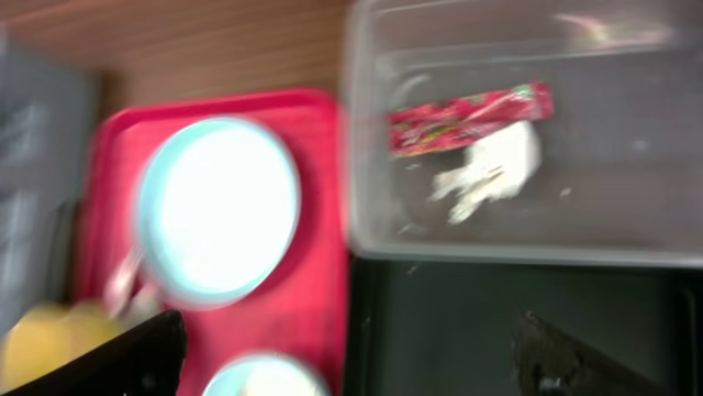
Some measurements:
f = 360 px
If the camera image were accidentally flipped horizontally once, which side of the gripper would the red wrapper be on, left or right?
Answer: left
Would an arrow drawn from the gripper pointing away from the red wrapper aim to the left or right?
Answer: left
